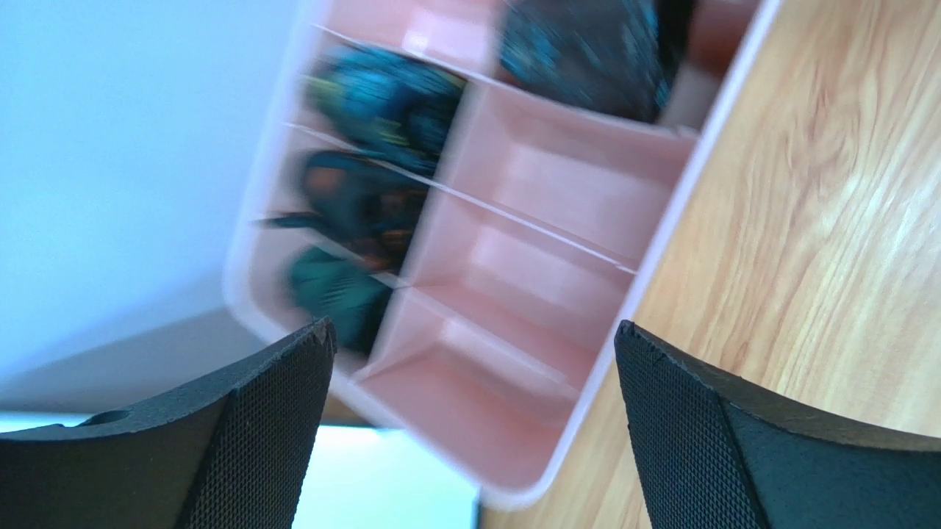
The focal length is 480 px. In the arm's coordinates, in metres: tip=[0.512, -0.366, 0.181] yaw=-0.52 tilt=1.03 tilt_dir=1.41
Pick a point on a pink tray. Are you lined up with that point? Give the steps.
Pink tray: pixel (552, 177)
Spot straight below the gripper: (609, 315)
Error right in the image: about -0.035 m
Error up in the image: about 0.088 m
Image right, in the arm's axes = (cos(yaw), sin(yaw)) = (cos(-0.52), sin(-0.52)) = (0.868, -0.497)
Image up, in the arm's axes = (-sin(yaw), cos(yaw)) = (0.497, 0.868)
Move = error right * image right + error up * image up = -0.035 * (0.868, -0.497) + 0.088 * (0.497, 0.868) = (0.013, 0.094) m
Target = tip + move = (0.512, -0.366) + (0.013, 0.094) = (0.525, -0.272) m
Distance to move = sqrt(0.013^2 + 0.094^2) = 0.095 m
Lined up (within 0.02 m)? 0.095 >= 0.02, so no
